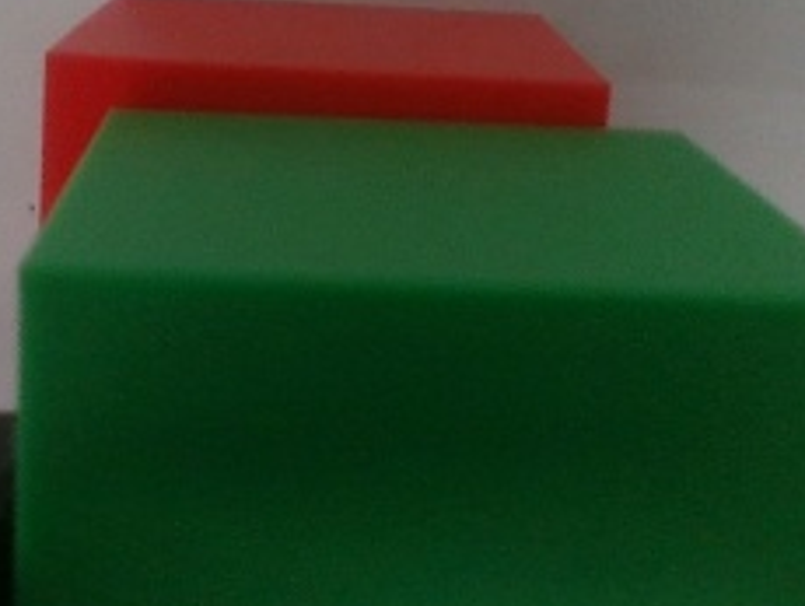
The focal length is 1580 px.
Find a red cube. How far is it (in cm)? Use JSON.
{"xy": [323, 64], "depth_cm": 16.0}
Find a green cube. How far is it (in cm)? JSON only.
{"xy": [446, 425], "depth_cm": 10.1}
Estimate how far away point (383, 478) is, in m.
0.101
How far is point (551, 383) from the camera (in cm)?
10.2
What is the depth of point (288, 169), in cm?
13.1
